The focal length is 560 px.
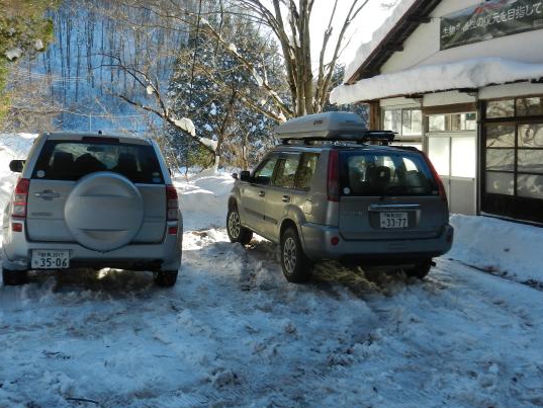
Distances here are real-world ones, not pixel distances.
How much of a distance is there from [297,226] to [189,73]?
17483mm

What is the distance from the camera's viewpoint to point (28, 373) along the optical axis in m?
3.83

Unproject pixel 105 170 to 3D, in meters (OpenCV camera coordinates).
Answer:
(-1.76, -0.36, 5.90)

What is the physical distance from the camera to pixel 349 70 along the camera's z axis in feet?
48.9

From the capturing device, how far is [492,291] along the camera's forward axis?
22.0ft

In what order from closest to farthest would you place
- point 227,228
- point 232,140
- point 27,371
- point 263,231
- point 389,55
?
point 27,371 → point 263,231 → point 227,228 → point 389,55 → point 232,140

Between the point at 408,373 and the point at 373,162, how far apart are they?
9.65ft

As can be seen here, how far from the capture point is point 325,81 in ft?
59.7

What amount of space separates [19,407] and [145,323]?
1770mm

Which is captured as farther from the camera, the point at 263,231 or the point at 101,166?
the point at 263,231

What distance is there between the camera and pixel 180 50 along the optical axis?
22142 millimetres

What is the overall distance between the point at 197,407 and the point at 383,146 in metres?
4.43

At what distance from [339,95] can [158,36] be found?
1054 cm

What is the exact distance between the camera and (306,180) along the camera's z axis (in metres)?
6.84

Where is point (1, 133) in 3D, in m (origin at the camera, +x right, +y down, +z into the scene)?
(-12.06, -3.16, 24.62)

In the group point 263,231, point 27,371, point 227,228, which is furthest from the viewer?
point 227,228

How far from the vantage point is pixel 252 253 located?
337 inches

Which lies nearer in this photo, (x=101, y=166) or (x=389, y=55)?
(x=101, y=166)

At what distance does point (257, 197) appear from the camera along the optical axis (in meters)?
8.31

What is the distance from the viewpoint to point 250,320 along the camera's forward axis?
524 cm

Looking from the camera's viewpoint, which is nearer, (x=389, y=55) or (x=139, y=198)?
(x=139, y=198)

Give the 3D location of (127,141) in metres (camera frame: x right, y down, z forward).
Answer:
(-1.62, -0.71, 6.24)

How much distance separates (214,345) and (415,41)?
11.1m
